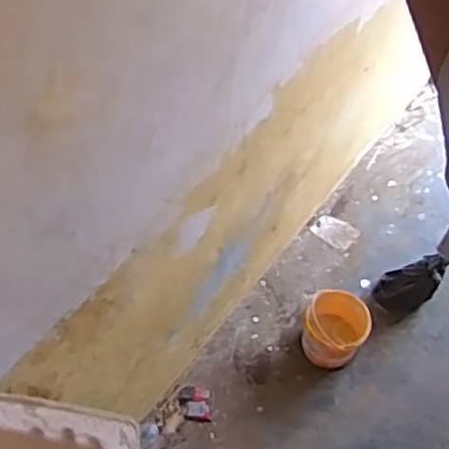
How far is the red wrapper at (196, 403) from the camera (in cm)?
177.1
